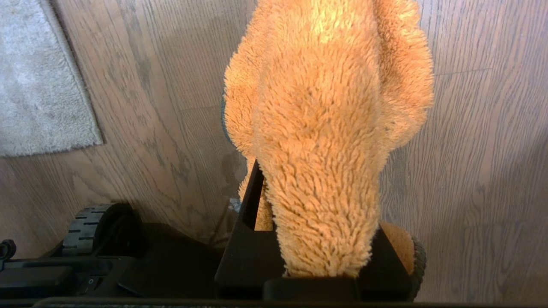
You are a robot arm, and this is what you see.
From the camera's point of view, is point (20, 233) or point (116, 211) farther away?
point (20, 233)

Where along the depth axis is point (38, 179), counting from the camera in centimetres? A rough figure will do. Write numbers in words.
fifty-two centimetres

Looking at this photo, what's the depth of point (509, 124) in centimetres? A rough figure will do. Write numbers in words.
forty-eight centimetres

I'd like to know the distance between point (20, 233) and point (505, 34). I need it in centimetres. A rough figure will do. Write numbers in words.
ninety-seven centimetres

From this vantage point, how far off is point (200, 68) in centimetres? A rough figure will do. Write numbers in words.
forty-four centimetres

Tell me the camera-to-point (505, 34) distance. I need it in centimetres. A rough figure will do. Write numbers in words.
forty-two centimetres

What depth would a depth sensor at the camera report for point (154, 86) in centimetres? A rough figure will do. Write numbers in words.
forty-five centimetres

